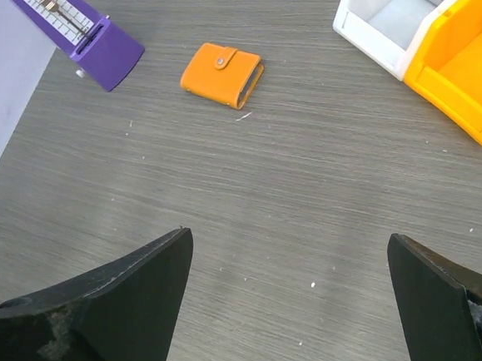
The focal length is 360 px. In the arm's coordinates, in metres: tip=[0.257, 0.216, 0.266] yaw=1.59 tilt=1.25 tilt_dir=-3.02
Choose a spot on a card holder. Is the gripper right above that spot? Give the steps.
Card holder: at (224, 71)
Spot straight below the gripper: (364, 295)
Error right in the image ≈ -0.166 m
Error up in the image ≈ 0.299 m
Image right, in the arm's axes = (cos(yaw), sin(yaw)) = (cos(1.59), sin(1.59)) = (-0.019, 1.000)
Image up, in the arm's axes = (-sin(yaw), cos(yaw)) = (-1.000, -0.019)
Move = error right · image right + error up · image up = -0.166 · (-0.019, 1.000) + 0.299 · (-1.000, -0.019) = (-0.296, -0.172) m
Target = tip + move = (0.257, 0.216) + (-0.296, -0.172) = (-0.039, 0.044) m
Distance to move = √((-0.296)² + (-0.172)²) = 0.342 m
Lined up (within 0.02 m)? 0.342 ≥ 0.02, so no
